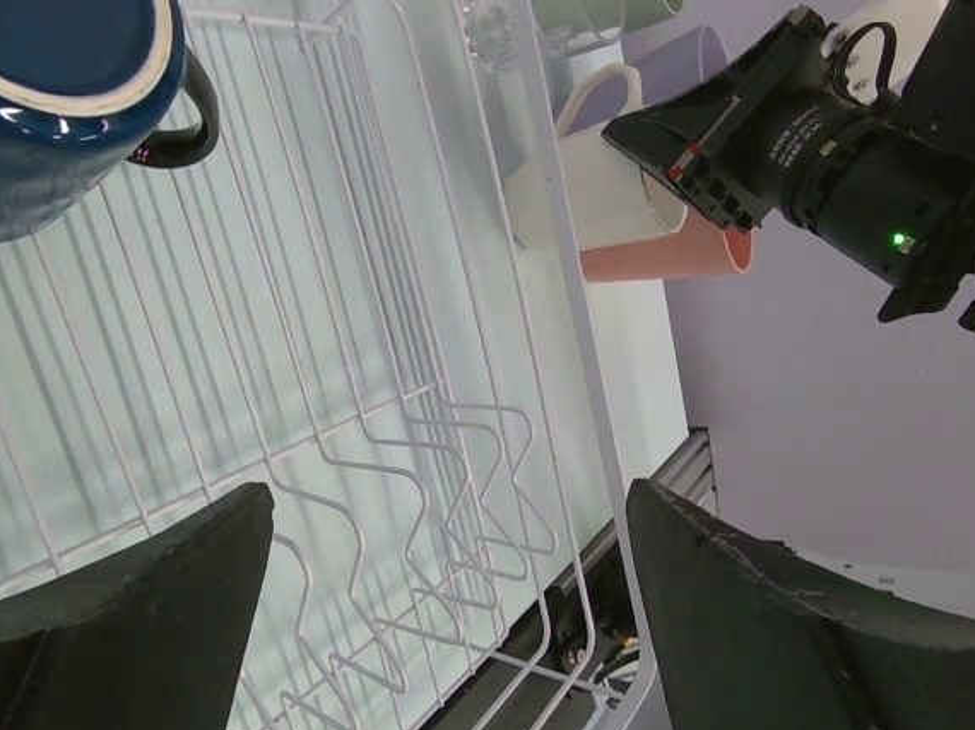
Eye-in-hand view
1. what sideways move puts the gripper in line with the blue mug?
left 3.7 inches
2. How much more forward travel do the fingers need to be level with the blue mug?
about 2.8 inches
